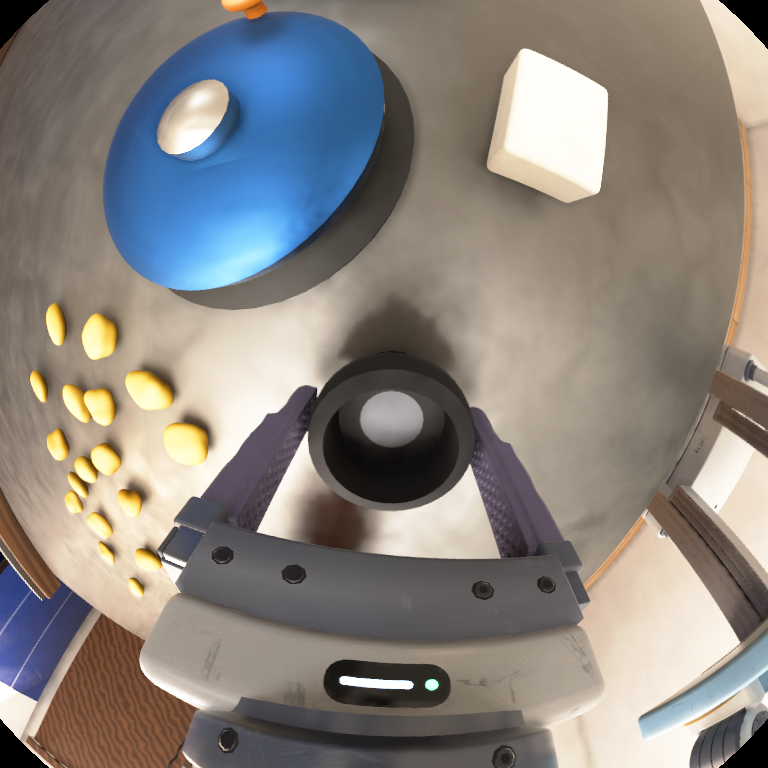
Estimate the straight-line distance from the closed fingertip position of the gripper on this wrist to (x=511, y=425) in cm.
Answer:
8.4

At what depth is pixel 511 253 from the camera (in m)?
0.152

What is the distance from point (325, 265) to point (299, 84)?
0.316 feet

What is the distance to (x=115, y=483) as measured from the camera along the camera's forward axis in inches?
9.18

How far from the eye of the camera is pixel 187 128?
0.076 meters

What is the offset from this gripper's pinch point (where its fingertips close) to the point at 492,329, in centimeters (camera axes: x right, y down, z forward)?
(5.9, -4.6, 0.0)

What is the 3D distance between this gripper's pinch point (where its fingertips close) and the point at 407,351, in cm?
3.5

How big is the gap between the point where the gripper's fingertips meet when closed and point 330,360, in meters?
0.046

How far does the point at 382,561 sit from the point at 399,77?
0.732 feet

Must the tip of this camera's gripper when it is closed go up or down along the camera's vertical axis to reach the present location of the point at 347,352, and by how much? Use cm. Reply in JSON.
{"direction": "up", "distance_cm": 3.3}

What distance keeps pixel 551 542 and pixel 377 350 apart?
0.133 metres

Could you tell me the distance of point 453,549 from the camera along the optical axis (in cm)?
23.2

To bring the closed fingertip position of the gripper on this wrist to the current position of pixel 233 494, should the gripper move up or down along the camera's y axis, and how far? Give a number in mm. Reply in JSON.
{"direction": "down", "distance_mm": 17}

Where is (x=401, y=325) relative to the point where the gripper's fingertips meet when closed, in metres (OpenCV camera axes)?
(0.006, -0.047, 0.002)

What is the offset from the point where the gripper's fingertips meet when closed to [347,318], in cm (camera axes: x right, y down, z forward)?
(-2.4, -5.1, 0.1)

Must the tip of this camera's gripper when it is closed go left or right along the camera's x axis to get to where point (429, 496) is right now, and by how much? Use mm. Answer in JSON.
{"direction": "right", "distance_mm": 18}

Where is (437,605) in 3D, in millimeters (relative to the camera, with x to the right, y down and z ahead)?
(10, 41, 46)

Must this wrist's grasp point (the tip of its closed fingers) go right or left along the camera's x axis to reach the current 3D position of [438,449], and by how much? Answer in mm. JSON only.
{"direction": "right", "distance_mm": 25}

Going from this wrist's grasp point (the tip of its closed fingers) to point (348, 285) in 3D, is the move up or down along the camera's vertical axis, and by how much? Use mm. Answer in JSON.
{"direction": "up", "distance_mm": 69}

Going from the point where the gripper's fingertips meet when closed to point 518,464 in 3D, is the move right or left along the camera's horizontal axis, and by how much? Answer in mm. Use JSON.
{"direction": "right", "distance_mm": 51}
